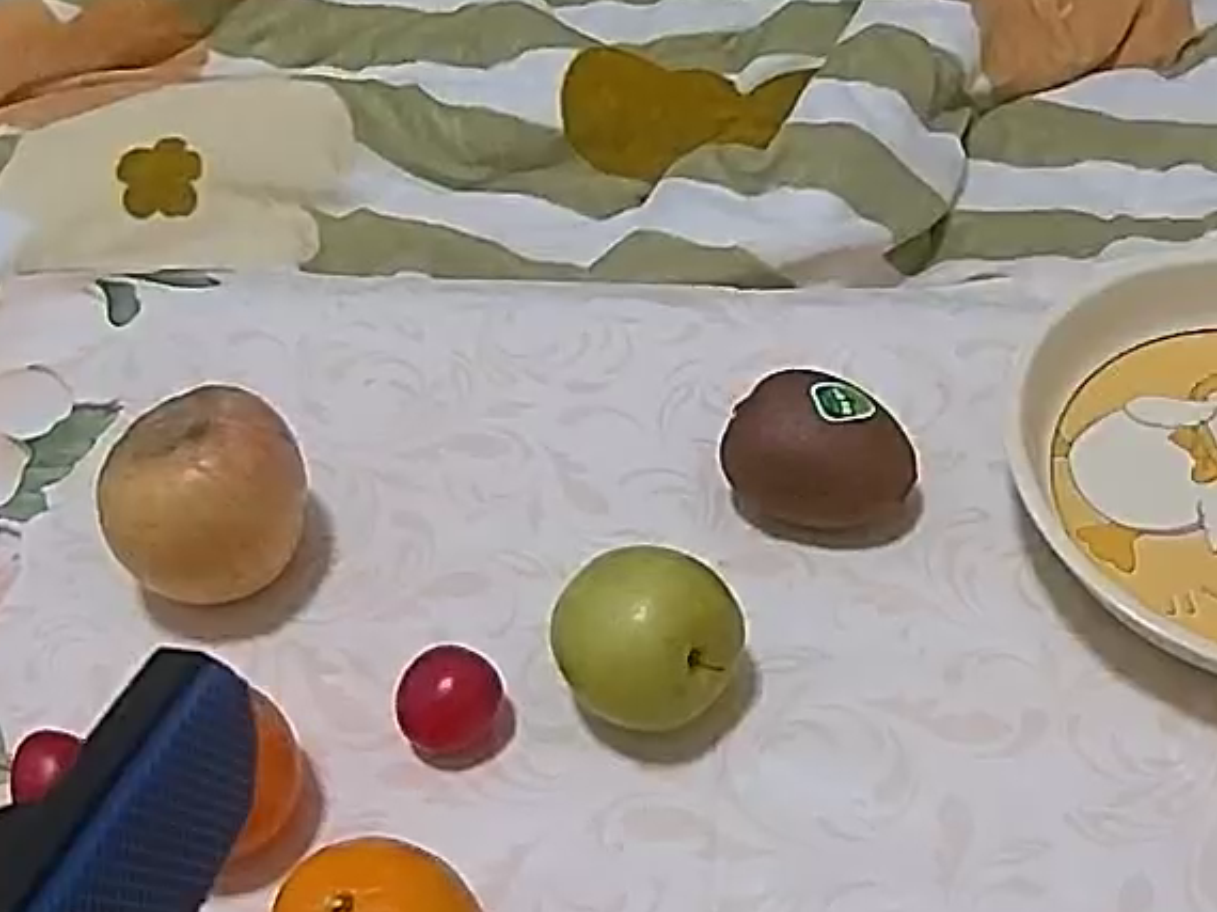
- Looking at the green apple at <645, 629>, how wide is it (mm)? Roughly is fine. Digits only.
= 54
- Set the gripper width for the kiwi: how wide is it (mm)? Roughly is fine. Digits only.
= 64
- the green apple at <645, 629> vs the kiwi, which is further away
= kiwi
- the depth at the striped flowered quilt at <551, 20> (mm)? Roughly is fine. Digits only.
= 978
